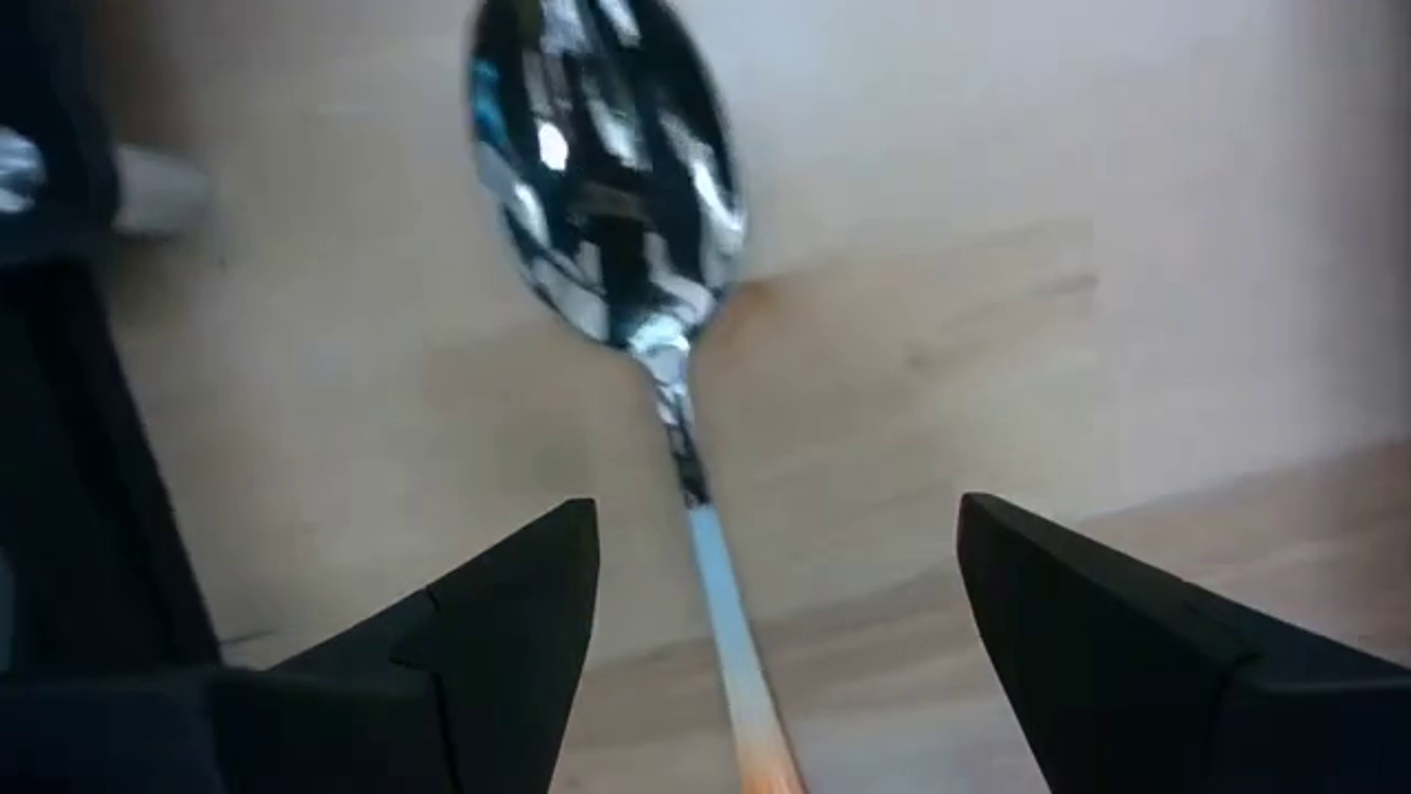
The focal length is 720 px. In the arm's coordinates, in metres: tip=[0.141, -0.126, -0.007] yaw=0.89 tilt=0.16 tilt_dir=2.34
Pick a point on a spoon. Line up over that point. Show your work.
Spoon: pixel (600, 199)
Spot straight below the gripper: (774, 515)
Offset right in the image ≈ -0.025 m
Offset up in the image ≈ 0.049 m
Image right, in the arm's axes = (cos(yaw), sin(yaw)) = (cos(0.89), sin(0.89)) = (0.629, 0.777)
Image up, in the arm's axes = (-sin(yaw), cos(yaw)) = (-0.777, 0.629)
Move = offset right * image right + offset up * image up = -0.025 * (0.629, 0.777) + 0.049 * (-0.777, 0.629) = (-0.054, 0.011) m
Goal = tip + move = (0.141, -0.126) + (-0.054, 0.011) = (0.087, -0.115) m
Length of the move = sqrt((-0.054)^2 + 0.011^2) = 0.055 m
Lined up to begin with (within 0.02 m)? 0.055 >= 0.02, so no
